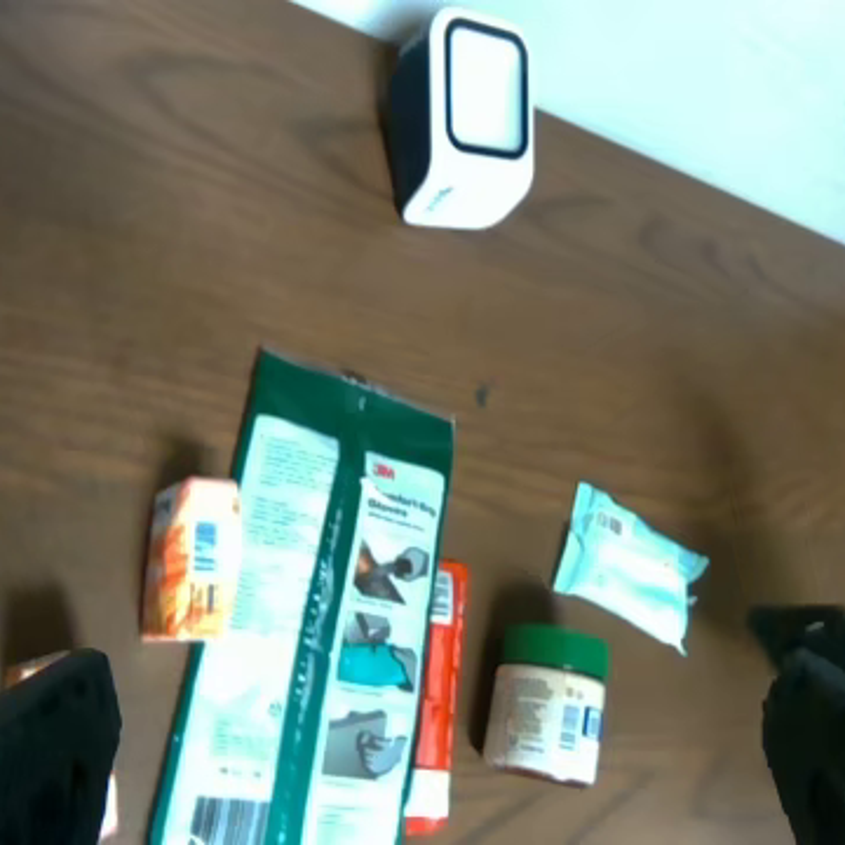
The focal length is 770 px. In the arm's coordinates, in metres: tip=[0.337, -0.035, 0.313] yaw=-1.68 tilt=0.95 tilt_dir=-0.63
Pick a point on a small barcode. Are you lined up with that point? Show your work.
Small barcode: pixel (203, 526)
Spot straight below the gripper: (31, 679)
Offset right in the image ≈ 0.055 m
Offset up in the image ≈ 0.069 m
Image right, in the arm's axes = (cos(yaw), sin(yaw)) = (cos(-1.68), sin(-1.68)) = (-0.109, -0.994)
Image up, in the arm's axes = (-sin(yaw), cos(yaw)) = (0.994, -0.109)
Move = offset right × image right + offset up × image up = 0.055 × (-0.109, -0.994) + 0.069 × (0.994, -0.109) = (0.063, -0.062) m
Target = tip + move = (0.337, -0.035) + (0.063, -0.062) = (0.400, -0.097) m
Length of the move = √(0.063² + (-0.062)²) = 0.088 m
Lined up (within 0.02 m)? 0.088 ≥ 0.02, so no
